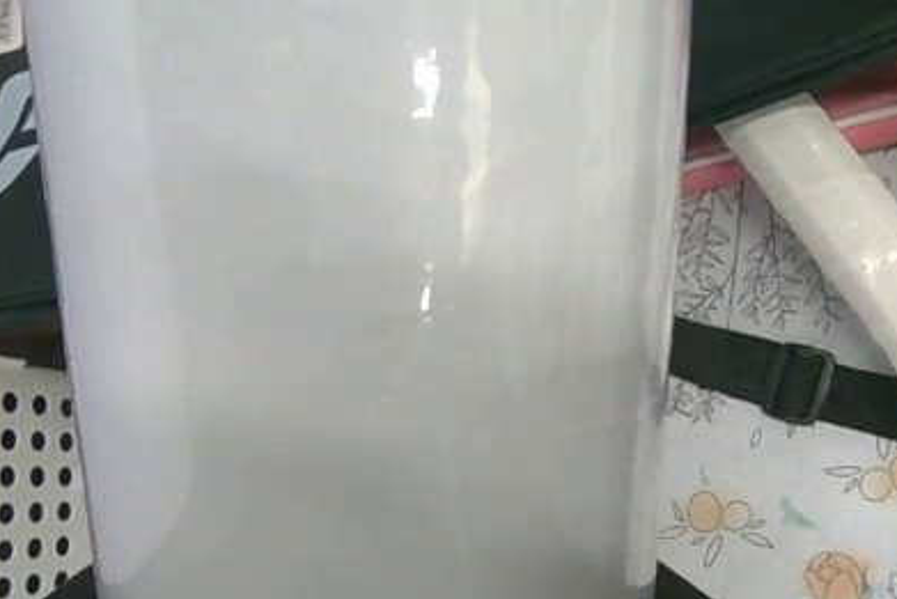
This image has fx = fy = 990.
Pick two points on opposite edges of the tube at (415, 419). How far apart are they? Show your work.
Real size: about 5.6 cm
Endpoints: (81, 419), (661, 419)
Size in pixels = 661 - 81 = 580 px
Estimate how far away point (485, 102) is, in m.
0.076
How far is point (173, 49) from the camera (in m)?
0.076
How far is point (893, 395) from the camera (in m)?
0.289
